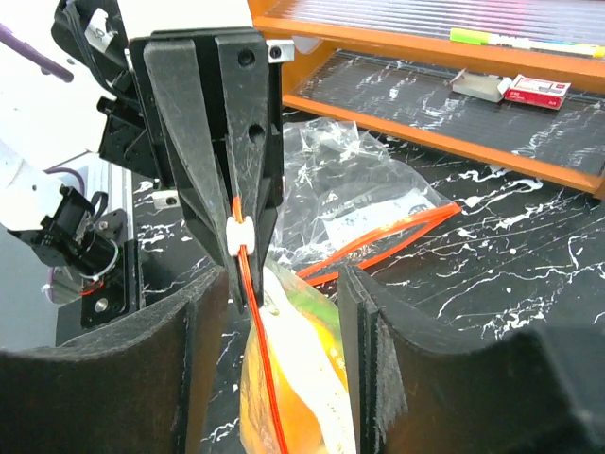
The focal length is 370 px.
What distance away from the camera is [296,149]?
0.590 metres

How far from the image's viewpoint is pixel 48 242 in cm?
44.6

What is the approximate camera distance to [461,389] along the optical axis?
2.03 inches

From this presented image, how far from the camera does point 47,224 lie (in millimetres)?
435

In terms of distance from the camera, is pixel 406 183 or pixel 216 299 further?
pixel 406 183

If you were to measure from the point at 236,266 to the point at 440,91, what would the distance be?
0.534 m

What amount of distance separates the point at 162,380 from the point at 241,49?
0.141 meters

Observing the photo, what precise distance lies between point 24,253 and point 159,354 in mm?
715

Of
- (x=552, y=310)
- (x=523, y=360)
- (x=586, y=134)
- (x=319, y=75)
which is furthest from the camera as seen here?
(x=319, y=75)

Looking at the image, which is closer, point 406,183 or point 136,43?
point 136,43

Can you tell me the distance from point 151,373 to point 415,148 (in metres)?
0.516

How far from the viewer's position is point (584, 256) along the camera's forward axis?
1.283 feet

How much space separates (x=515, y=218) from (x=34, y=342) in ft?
2.162

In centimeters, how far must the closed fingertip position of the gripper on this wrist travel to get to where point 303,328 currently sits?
5.1

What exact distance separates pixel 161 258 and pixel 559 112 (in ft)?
1.944

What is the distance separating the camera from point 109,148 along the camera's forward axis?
11.65 inches

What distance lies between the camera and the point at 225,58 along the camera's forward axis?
0.538 ft

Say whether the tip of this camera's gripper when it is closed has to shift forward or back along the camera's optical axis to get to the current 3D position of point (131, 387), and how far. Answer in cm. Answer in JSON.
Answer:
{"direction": "back", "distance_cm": 8.3}

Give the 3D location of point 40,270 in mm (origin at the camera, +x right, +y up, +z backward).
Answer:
(-429, -64, -600)

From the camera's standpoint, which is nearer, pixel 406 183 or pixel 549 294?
pixel 549 294

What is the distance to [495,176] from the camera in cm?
47.2

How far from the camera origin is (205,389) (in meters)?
0.122

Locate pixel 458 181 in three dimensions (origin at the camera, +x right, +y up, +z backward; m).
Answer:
(0.202, 0.064, -0.483)

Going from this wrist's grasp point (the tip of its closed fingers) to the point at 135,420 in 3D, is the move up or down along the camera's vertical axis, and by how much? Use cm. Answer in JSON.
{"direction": "down", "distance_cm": 1.8}

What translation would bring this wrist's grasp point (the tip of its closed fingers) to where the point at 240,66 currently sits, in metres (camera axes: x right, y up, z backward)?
(-0.020, 0.090, -0.017)

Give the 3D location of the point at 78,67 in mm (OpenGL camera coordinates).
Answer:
(-155, 113, -254)

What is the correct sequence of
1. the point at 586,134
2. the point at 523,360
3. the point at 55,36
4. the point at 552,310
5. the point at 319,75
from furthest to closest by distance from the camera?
the point at 319,75, the point at 586,134, the point at 552,310, the point at 55,36, the point at 523,360
